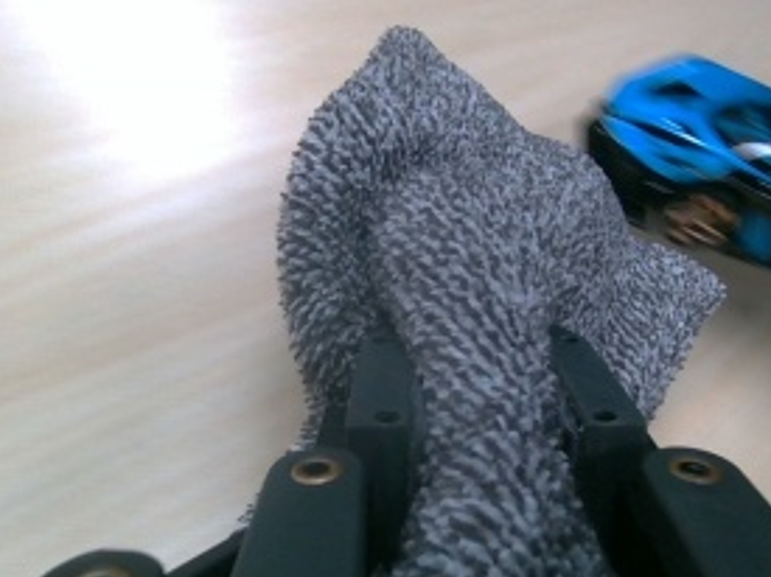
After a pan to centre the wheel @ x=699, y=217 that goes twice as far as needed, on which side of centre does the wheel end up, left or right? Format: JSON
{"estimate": "left"}
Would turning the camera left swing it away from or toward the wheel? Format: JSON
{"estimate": "away from"}
